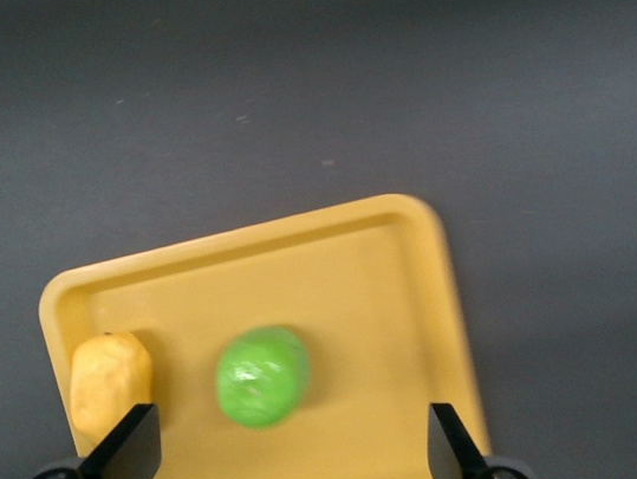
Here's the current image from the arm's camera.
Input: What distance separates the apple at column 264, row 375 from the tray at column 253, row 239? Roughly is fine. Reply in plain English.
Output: About 4 inches.
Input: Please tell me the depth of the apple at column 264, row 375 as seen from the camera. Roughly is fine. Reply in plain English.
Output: About 13 inches.
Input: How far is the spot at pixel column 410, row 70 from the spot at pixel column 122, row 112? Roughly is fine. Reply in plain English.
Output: 10 inches
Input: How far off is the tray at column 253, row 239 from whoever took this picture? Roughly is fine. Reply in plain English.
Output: 14 inches, roughly.
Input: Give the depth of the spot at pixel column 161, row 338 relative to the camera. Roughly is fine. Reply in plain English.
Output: 16 inches from the camera.
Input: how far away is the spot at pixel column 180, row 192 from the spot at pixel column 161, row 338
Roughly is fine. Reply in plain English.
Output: roughly 5 inches
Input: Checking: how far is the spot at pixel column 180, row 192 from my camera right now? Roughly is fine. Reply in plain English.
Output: Maybe 15 inches.
